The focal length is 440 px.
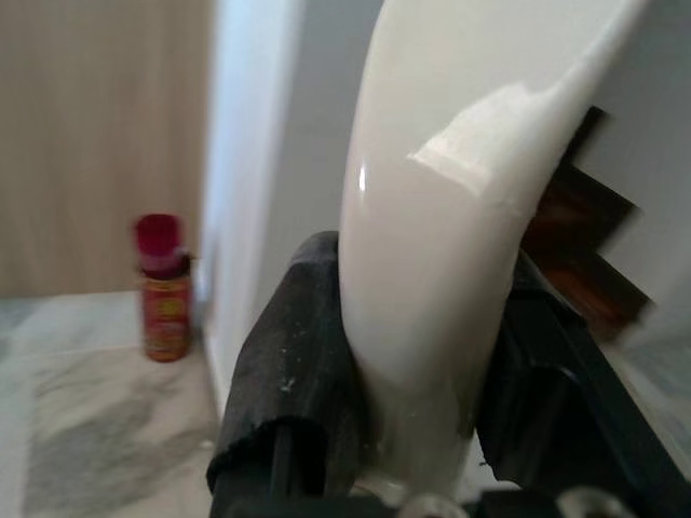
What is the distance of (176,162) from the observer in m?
0.89

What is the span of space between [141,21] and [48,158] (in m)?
0.31

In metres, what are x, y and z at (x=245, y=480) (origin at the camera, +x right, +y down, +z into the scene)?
(-0.020, 0.045, 0.085)

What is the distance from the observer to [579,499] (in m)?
0.09

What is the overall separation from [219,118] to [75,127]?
28.8 cm

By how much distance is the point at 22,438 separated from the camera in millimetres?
771

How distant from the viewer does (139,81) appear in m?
0.80

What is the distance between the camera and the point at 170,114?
0.84 meters

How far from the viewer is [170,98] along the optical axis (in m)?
0.82

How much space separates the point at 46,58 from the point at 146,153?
0.21m

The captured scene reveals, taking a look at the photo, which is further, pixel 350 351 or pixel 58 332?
pixel 58 332

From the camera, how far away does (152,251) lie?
0.76 meters

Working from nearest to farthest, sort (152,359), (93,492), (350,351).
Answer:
1. (350,351)
2. (93,492)
3. (152,359)

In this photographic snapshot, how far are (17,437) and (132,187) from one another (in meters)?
0.50

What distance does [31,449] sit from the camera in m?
0.77

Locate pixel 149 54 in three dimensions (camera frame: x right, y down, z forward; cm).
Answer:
(-35.4, -35.4, 78.3)

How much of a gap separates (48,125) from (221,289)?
17.25 inches

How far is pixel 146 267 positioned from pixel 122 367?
266 mm

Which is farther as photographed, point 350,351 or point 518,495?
point 518,495

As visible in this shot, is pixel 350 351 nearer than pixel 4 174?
Yes

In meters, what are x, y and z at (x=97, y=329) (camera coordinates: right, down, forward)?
(-0.545, 0.171, 0.954)

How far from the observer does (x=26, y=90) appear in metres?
0.77

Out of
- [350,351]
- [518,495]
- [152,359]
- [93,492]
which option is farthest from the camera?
[152,359]
